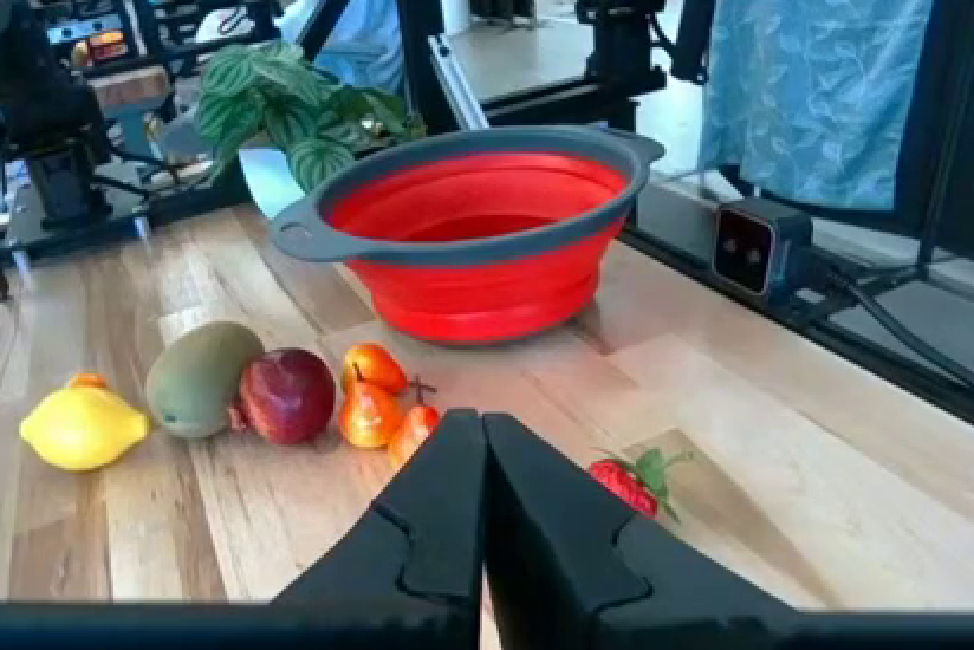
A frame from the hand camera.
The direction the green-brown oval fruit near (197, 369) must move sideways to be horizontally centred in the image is right.
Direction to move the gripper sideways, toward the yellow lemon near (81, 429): left.
